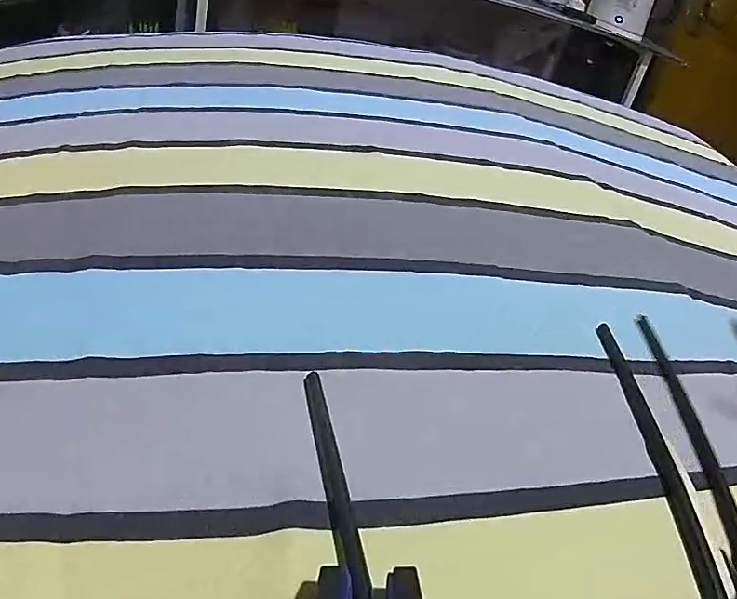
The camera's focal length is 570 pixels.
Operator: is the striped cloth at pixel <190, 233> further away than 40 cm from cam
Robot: Nope.
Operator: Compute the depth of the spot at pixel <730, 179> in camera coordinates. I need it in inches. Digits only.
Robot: 19.3
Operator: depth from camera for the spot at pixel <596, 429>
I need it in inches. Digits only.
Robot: 6.8
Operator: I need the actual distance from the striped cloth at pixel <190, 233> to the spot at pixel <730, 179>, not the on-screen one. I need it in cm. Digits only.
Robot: 52.2
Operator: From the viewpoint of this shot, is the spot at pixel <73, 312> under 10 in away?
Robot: Yep.
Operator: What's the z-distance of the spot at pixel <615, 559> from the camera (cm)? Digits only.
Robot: 13.6
